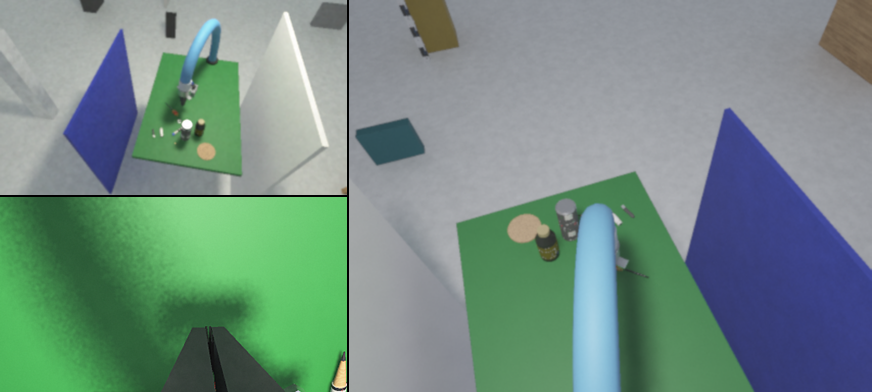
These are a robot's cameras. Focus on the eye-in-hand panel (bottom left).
- What's farther from the viewpoint: the point at column 123, row 229 or the point at column 20, row 325?
- the point at column 20, row 325
- which one closer to camera, the point at column 35, row 352 or the point at column 222, row 284?
- the point at column 222, row 284
- depth of the point at column 116, row 225
Give it in mm.
- 157 mm
- Find the depth of the nut at column 297, row 390. Give it in mm.
- 162 mm
- What distance is the point at column 344, row 295 from the camera at? Give it in mm.
- 153 mm
- More than 90 mm between the camera and the point at column 343, row 269? Reply YES or NO.
- YES
